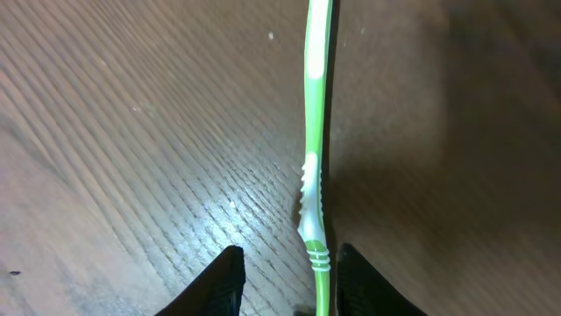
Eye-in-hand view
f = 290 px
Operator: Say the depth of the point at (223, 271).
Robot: 7.3 centimeters
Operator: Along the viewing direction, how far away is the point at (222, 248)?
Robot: 13.8 centimeters
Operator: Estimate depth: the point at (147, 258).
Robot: 14.5 centimeters
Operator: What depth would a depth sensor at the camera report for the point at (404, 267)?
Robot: 12.3 centimeters
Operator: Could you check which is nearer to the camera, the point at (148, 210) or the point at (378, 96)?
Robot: The point at (378, 96)
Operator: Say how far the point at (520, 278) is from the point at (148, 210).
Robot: 17.0 centimeters
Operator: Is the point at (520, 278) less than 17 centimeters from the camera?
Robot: Yep
